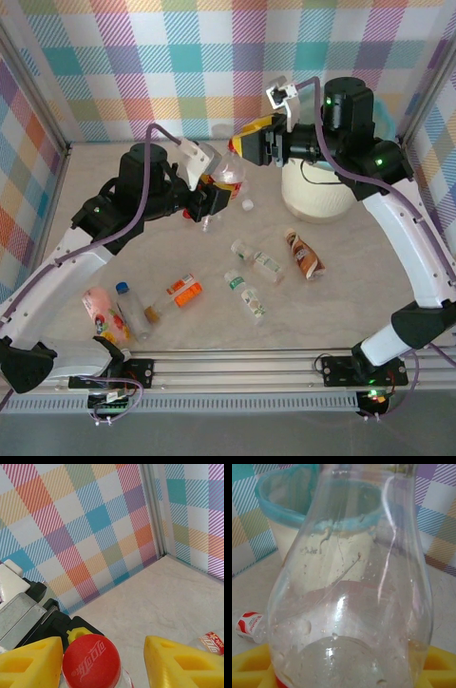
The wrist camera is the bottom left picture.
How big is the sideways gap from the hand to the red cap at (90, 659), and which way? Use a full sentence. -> I need to move sideways to line up with the red cap at (90, 659), and the move is 0.2 inches to the left.
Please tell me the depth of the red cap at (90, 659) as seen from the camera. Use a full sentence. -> Looking through the camera, the red cap at (90, 659) is about 3.5 inches away.
